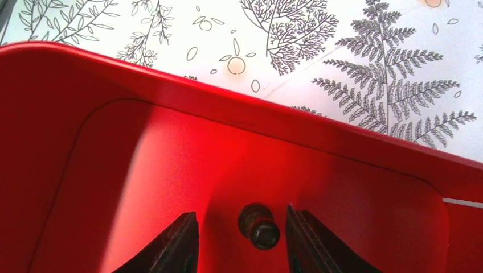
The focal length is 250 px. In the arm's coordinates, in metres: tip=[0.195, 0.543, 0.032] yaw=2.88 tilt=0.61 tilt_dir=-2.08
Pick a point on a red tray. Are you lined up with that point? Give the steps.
Red tray: pixel (136, 146)
Where the gripper would land, going straight down: (246, 223)
Offset right in the picture ≈ -0.048 m
Offset up in the picture ≈ 0.033 m
Picture right, in the arm's axes = (cos(yaw), sin(yaw)) = (cos(2.88), sin(2.88)) = (-0.966, 0.259)
Picture up, in the arm's axes = (-sin(yaw), cos(yaw)) = (-0.259, -0.966)
Move = offset right * picture right + offset up * picture up = -0.048 * (-0.966, 0.259) + 0.033 * (-0.259, -0.966) = (0.038, -0.044) m
New position = tip + move = (0.195, 0.543) + (0.038, -0.044) = (0.233, 0.499) m
Distance to move = sqrt(0.038^2 + (-0.044)^2) = 0.058 m
Lined up (within 0.02 m)? 0.058 >= 0.02, so no
